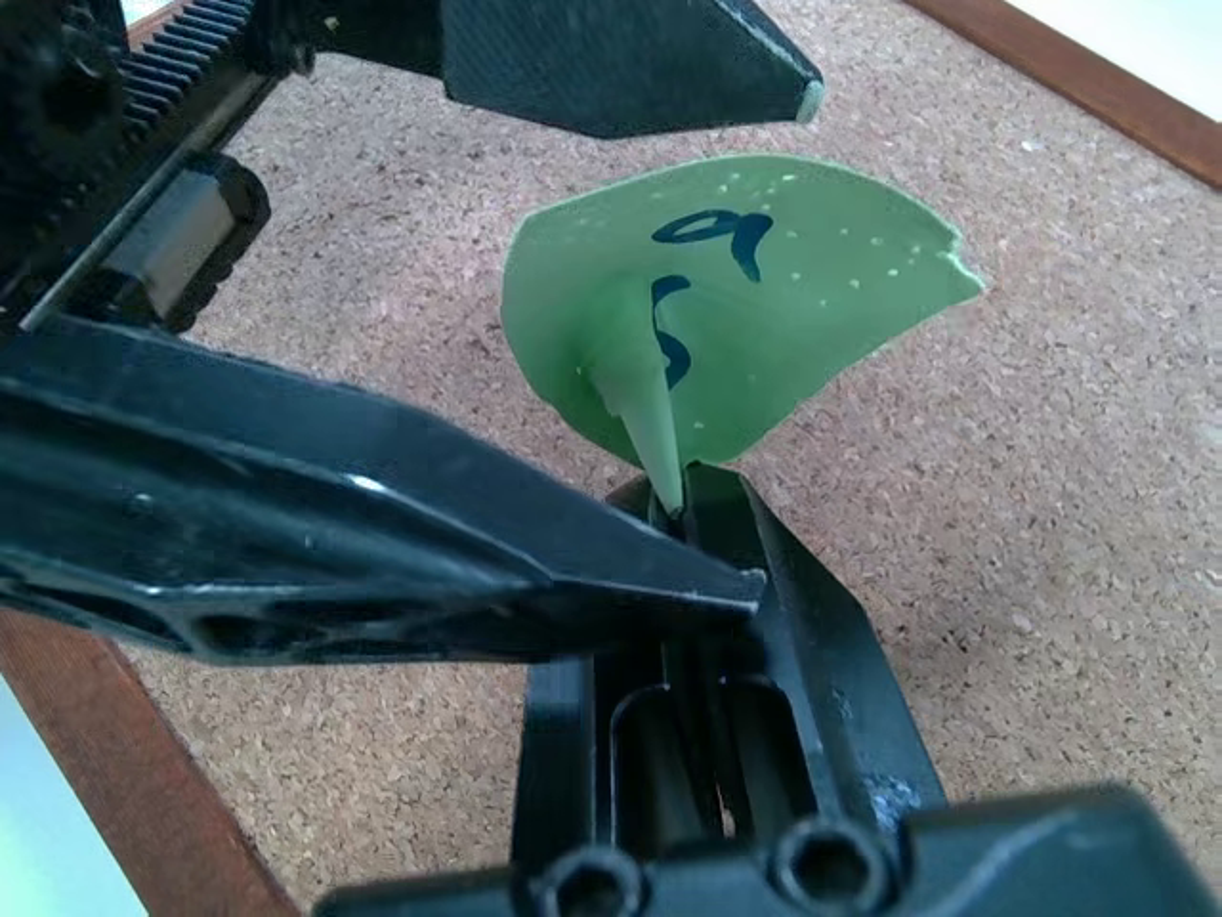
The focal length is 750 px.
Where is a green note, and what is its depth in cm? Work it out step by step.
Pixel: (736, 287)
Edges: (549, 402), (862, 176)
Apparent size = sqrt((862 - 549)^2 + (402 - 176)^2) = 386 px
Physical size ≈ 4.9 cm
Distance = focal length * physical size / apparent size = 750 * 4.9 / 386 = 9.5 cm
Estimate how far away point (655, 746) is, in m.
0.07
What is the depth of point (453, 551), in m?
0.06
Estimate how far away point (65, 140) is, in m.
0.08
